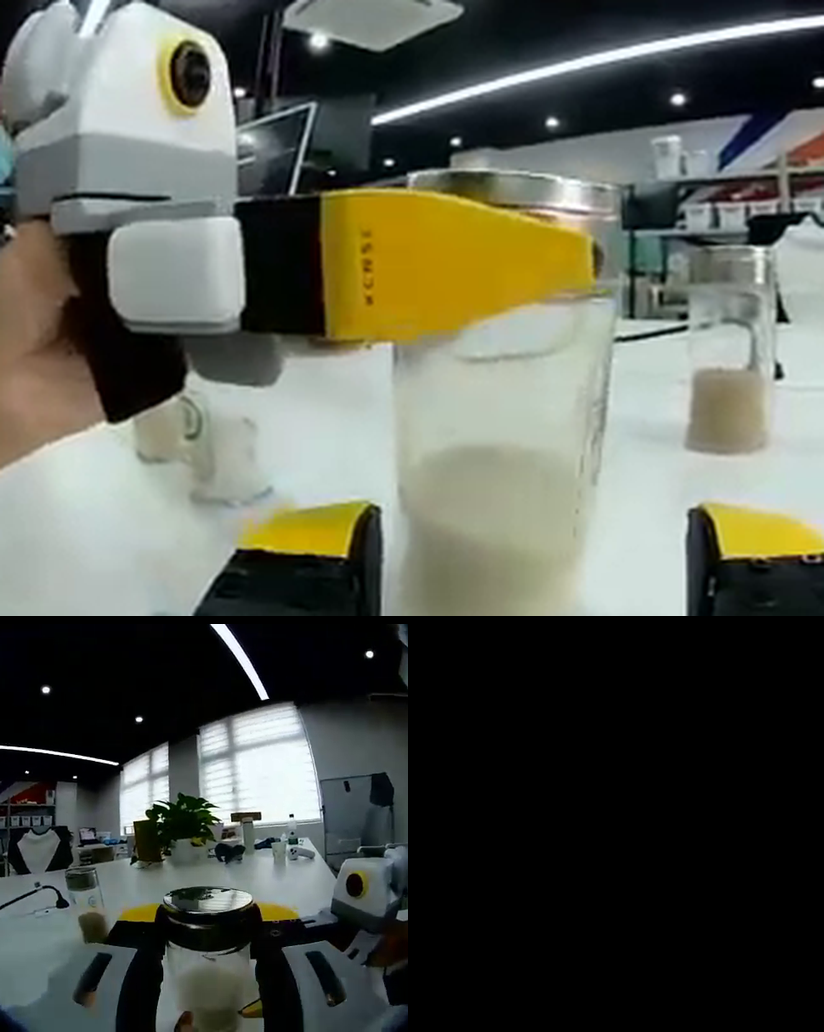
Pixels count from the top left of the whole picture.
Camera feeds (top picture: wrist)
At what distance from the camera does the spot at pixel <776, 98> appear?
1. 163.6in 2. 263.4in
1. 163.6in
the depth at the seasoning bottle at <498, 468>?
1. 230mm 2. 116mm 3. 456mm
2. 116mm
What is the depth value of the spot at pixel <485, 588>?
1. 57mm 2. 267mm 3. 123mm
3. 123mm
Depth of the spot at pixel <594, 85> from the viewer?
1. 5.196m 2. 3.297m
1. 5.196m
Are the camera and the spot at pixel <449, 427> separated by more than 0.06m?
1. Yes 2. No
1. Yes
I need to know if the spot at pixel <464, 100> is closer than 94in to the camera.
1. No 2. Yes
1. No
